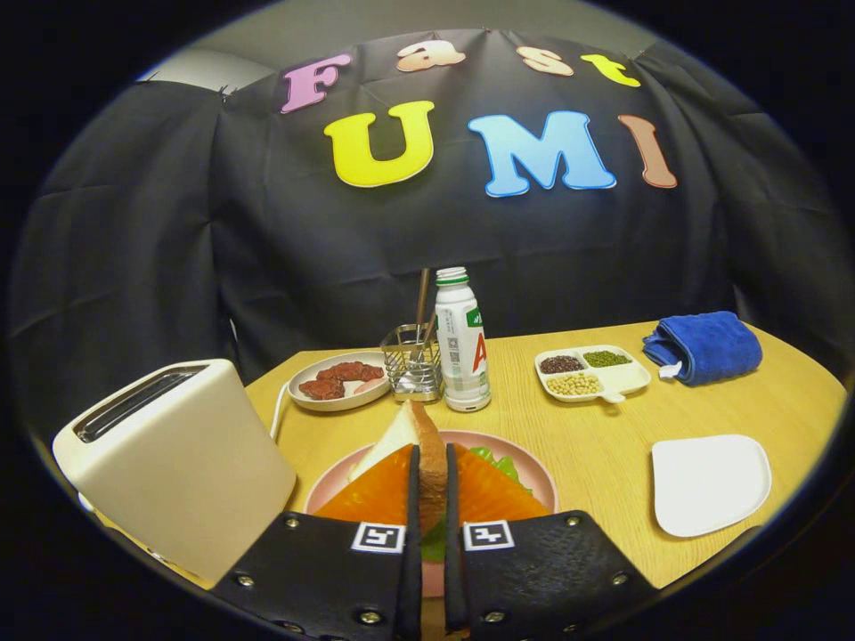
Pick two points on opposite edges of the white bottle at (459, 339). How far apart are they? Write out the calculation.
Real size: about 5.5 cm
Edge pixels: (439, 342), (484, 336)
Apparent size = sqrt((484 - 439)^2 + (342 - 336)^2) = 45 px
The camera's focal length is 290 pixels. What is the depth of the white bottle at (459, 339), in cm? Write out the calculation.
Depth = focal length * real size / apparent size = 290 * 5.5 / 45 = 35.4 cm
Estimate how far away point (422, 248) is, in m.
0.706
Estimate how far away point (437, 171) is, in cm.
64.5
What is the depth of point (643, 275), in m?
0.635
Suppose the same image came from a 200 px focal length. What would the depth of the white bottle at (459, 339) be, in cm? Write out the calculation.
Depth = focal length * real size / apparent size = 200 * 5.5 / 45 = 24.4 cm
